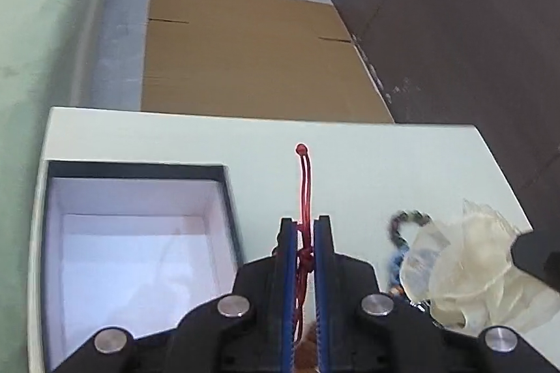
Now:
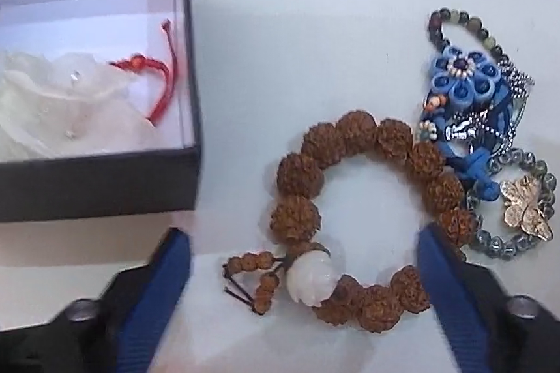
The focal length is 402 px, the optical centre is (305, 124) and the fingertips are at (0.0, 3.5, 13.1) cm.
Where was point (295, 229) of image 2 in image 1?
out of view
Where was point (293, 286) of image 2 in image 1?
out of view
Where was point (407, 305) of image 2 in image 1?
out of view
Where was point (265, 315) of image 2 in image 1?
out of view
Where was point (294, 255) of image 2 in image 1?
out of view
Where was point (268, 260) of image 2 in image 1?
out of view
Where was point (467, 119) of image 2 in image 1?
[417, 302]
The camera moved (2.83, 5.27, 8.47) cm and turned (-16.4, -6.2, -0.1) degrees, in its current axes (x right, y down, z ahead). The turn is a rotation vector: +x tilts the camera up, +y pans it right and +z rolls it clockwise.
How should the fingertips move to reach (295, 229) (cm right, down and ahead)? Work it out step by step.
In image 1: out of view, so can't triangulate
Depth by eye ≈ 14.8 cm
Right of the camera = (x − centre x) × depth ÷ focal length = (295 − 305) × 14.8 ÷ 402 = -0.4 cm
Down from the camera = (y − centre y) × depth ÷ focal length = (229 − 124) × 14.8 ÷ 402 = 3.9 cm
From the fingertips = (right, down, depth) − fingertips = (-0.4, 3.9, 14.8) − (0.0, 3.5, 13.1) = (-0.4, 0.4, 1.7) cm
Between the fingers? no
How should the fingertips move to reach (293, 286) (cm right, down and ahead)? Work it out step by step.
In image 1: out of view, so can't triangulate
Depth by eye ≈ 12.4 cm
Right of the camera ≈ -0.4 cm
Down from the camera ≈ 5.3 cm
From the fingertips = (right, down, depth) − fingertips = (-0.4, 5.3, 12.4) − (0.0, 3.5, 13.1) = (-0.4, 1.8, -0.7) cm
Between the fingers? maybe
